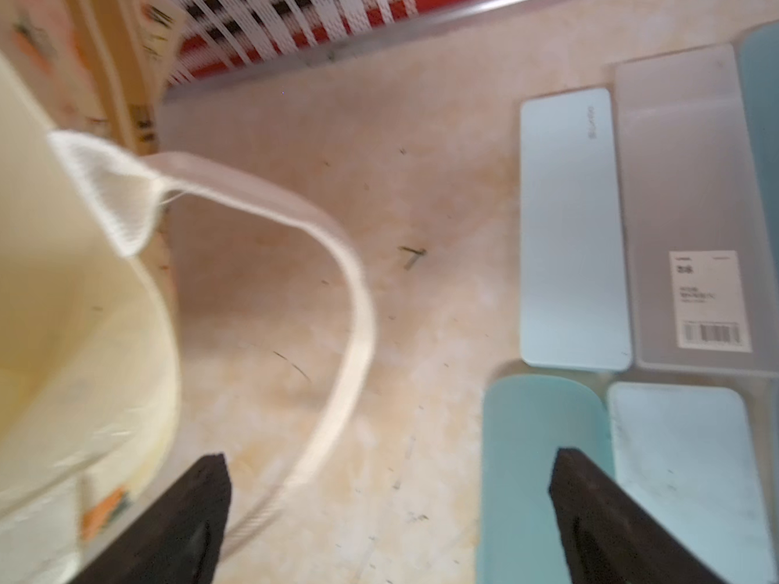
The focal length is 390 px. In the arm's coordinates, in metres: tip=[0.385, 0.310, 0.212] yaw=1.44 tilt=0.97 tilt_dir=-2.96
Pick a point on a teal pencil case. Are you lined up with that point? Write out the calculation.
Teal pencil case: pixel (535, 494)
Spot straight below the gripper: (506, 474)
Error right in the picture ≈ 0.015 m
Error up in the picture ≈ -0.010 m
Picture right, in the arm's axes = (cos(yaw), sin(yaw)) = (cos(1.44), sin(1.44)) = (0.130, 0.991)
Picture up, in the arm's axes = (-sin(yaw), cos(yaw)) = (-0.991, 0.130)
Move = error right * picture right + error up * picture up = 0.015 * (0.130, 0.991) + (-0.010) * (-0.991, 0.130) = (0.012, 0.014) m
Target = tip + move = (0.385, 0.310) + (0.012, 0.014) = (0.397, 0.324) m
Length of the move = sqrt(0.012^2 + 0.014^2) = 0.018 m
Lined up (within 0.02 m)? 0.018 < 0.02, so yes
